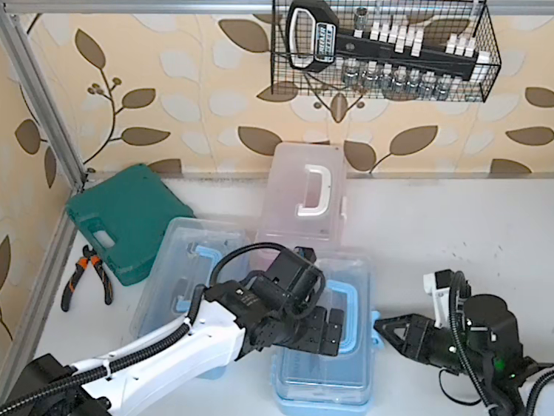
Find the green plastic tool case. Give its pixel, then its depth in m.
(127, 212), 1.092 m
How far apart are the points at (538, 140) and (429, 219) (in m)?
0.302
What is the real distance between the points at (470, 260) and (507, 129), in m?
0.307
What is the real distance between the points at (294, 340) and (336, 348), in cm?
6.5
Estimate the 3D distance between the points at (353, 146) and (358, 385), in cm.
58.6
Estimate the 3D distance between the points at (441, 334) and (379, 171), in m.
0.546
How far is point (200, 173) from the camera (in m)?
1.259
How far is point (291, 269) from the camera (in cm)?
66.5
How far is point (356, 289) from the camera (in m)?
0.890
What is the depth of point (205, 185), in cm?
121.9
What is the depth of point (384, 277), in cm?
110.0
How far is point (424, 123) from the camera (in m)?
1.151
